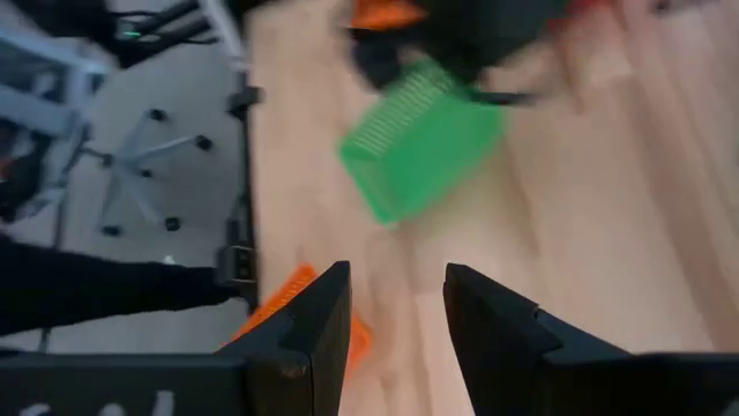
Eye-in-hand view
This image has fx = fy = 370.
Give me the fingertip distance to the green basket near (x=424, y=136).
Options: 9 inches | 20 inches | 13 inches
13 inches

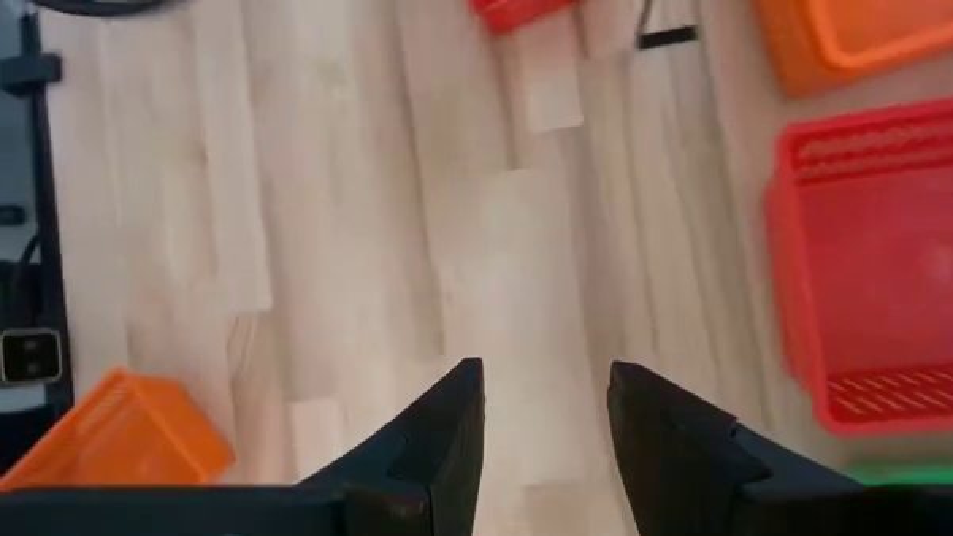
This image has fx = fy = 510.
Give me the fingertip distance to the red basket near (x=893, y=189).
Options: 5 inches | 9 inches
9 inches

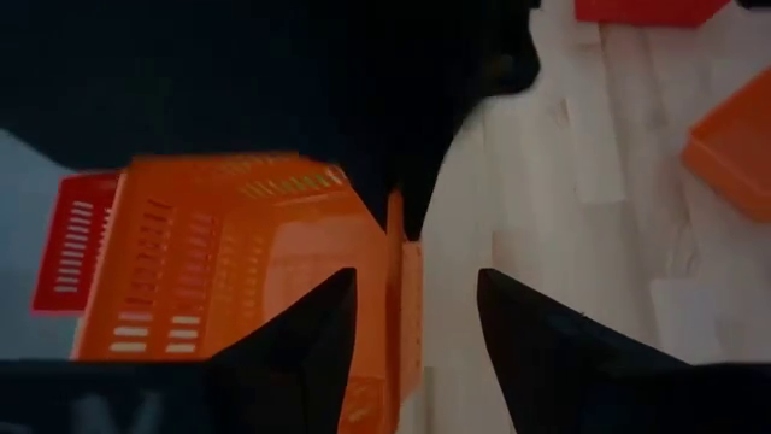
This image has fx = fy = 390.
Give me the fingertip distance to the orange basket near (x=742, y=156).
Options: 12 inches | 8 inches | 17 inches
17 inches

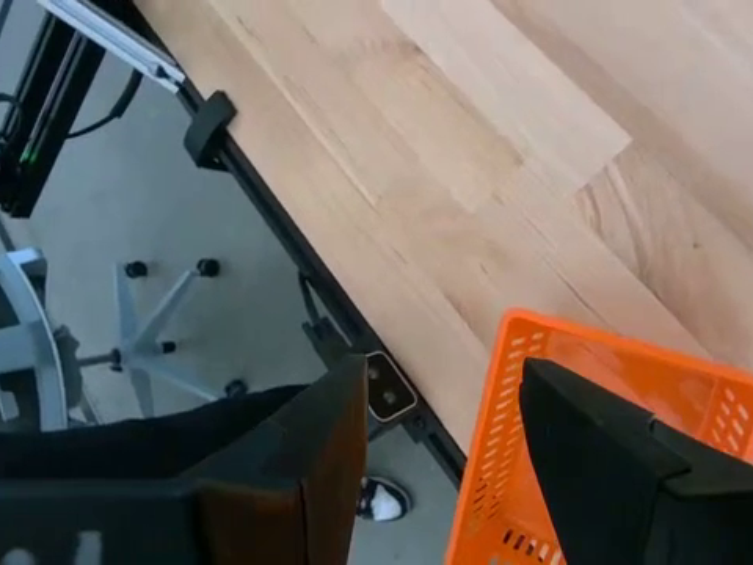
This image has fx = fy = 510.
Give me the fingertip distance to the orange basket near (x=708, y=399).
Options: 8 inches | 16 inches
8 inches

